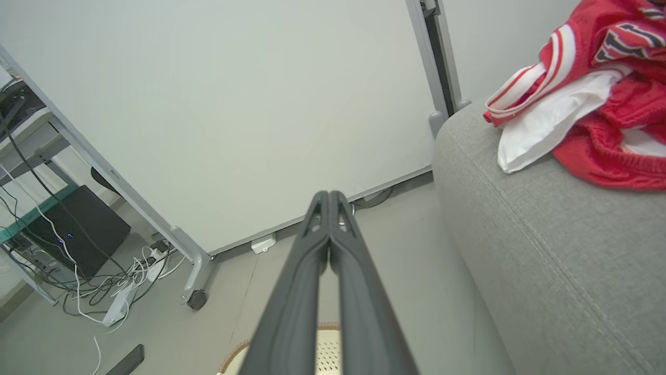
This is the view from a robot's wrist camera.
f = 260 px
What's the depth to the spot at (77, 229)?
60.3 inches

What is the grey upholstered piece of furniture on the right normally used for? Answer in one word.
Sitting

Tell me how much more distant pixel (203, 213) is than pixel (71, 49).
11.2 inches

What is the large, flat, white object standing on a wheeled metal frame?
It looks like a mobile whiteboard.

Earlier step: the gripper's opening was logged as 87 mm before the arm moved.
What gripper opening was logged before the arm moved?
87 mm

Could you work out the distance between pixel (308, 22) and the spot at (77, 229)?
75.1 inches

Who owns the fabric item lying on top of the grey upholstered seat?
Can't tell from the photo.

